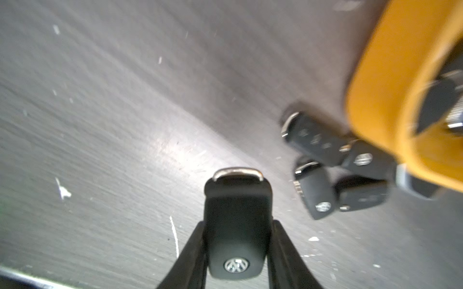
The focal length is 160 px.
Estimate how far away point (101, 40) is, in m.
0.115
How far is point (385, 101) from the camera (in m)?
0.109
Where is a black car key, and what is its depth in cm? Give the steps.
Pixel: (312, 185)
Opposite edges: (304, 164), (325, 216)
Size in pixels = sqrt((325 - 304)^2 + (216 - 164)^2) = 56 px
True size: about 6.1 cm
Distance from the camera = focal length * true size / size in pixels = 160 * 6.1 / 56 = 17.4 cm
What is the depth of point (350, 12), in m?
0.131
